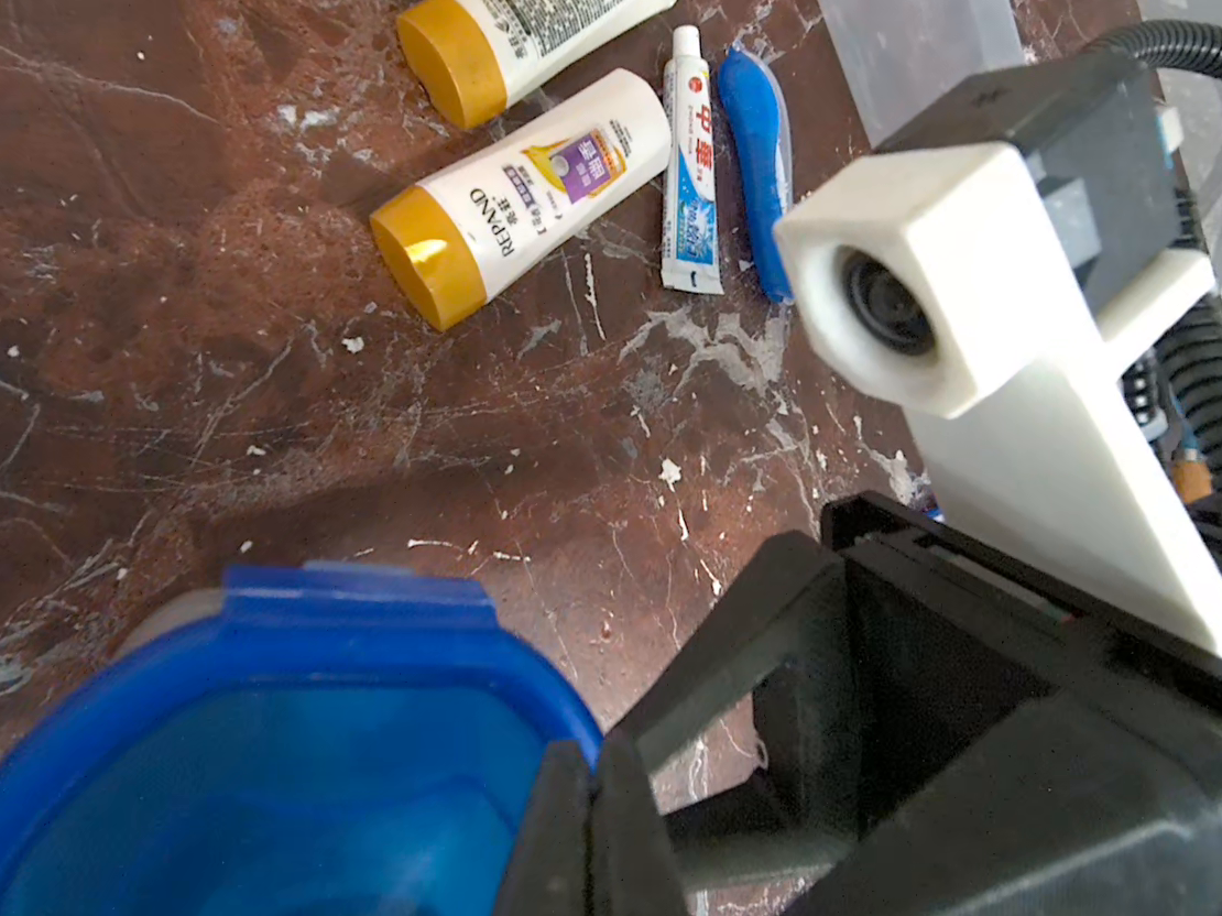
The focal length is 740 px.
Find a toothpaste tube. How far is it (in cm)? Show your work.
Pixel: (694, 211)
Edge pixels: (677, 28), (692, 290)
Size in the image = sqrt((692 - 677)^2 + (290 - 28)^2) = 262 px
Real size: about 10.6 cm
Distance = focal length * real size / size in the image = 740 * 10.6 / 262 = 29.9 cm
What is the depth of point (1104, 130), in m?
0.094
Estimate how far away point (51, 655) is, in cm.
19.1
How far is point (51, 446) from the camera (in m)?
0.197
